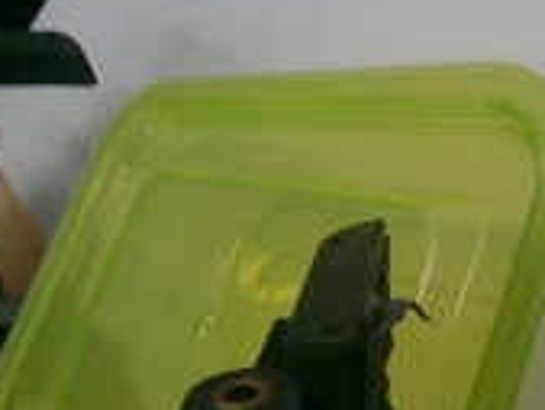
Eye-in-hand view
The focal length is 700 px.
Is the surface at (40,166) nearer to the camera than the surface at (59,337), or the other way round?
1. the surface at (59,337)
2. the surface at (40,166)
1. the surface at (59,337)
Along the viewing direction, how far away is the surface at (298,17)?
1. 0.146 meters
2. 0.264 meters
2. 0.264 meters
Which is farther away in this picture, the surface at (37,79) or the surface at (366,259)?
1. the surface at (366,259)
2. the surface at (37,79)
2. the surface at (37,79)
